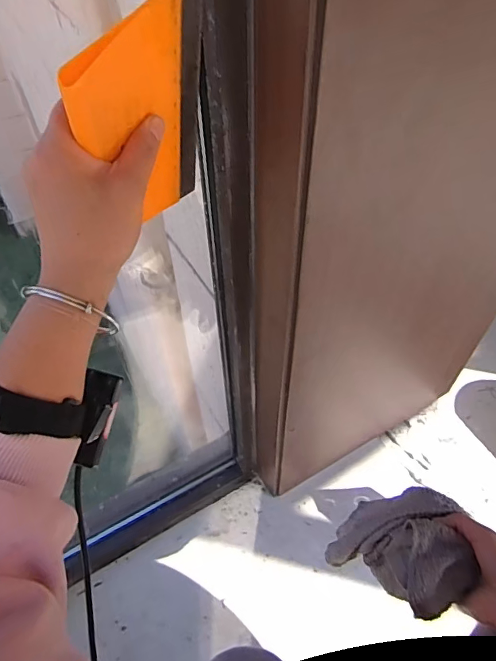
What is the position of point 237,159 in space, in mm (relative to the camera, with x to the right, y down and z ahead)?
(-9, -148, 389)

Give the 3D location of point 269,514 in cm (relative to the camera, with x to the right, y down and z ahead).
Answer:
(4.1, 35.4, 86.6)

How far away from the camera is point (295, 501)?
2.885 ft

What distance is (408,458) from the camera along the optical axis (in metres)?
0.942

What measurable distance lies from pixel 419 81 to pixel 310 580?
30.60 inches

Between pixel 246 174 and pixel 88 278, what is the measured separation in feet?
0.623

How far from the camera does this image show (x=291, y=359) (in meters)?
0.527

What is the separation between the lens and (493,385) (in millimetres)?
1671

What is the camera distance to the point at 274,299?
478 millimetres

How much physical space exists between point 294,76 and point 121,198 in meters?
0.142

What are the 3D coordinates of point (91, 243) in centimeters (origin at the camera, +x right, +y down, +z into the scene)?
(-9.3, -5.2, 26.7)

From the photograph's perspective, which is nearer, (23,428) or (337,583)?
(23,428)

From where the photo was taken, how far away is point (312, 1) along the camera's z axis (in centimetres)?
26.0

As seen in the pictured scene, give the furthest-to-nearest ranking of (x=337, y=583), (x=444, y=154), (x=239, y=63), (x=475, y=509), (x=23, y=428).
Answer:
(x=475, y=509)
(x=337, y=583)
(x=444, y=154)
(x=239, y=63)
(x=23, y=428)

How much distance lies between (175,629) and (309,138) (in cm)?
79.4

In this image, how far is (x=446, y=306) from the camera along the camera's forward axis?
0.674m

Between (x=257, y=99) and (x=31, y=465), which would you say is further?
(x=257, y=99)

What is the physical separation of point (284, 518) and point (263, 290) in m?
0.550

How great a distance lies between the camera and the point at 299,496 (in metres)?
0.887

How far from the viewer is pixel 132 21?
0.810ft

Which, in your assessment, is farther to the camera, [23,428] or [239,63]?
[239,63]

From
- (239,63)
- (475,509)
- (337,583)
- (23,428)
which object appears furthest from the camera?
(475,509)

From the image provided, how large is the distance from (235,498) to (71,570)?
1.030ft
